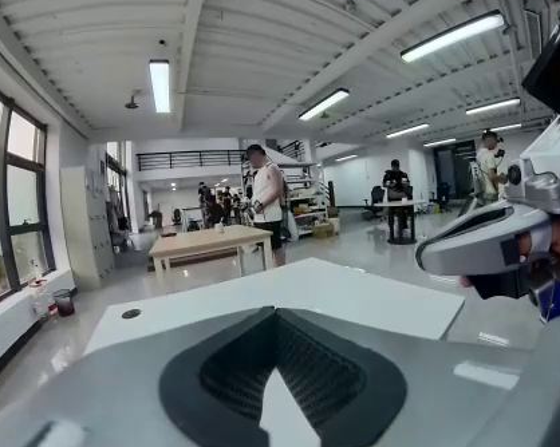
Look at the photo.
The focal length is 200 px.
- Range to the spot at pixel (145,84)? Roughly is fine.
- roughly 214 centimetres
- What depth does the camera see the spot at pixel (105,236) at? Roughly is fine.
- roughly 275 centimetres
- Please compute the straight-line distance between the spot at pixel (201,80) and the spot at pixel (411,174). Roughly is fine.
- roughly 573 centimetres
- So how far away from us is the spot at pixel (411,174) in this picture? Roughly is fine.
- roughly 518 centimetres
